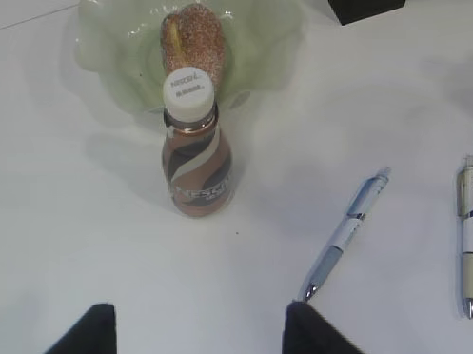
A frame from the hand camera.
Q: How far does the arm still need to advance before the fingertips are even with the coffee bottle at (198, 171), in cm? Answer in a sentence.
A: Ignoring sideways offset, the coffee bottle at (198, 171) is ahead of the fingertips along the gripper's axis by 23.7cm.
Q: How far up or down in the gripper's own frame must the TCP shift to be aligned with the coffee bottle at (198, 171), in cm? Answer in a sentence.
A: The gripper's vertical error to the coffee bottle at (198, 171), expressed in its own frame, is 2.4cm down.
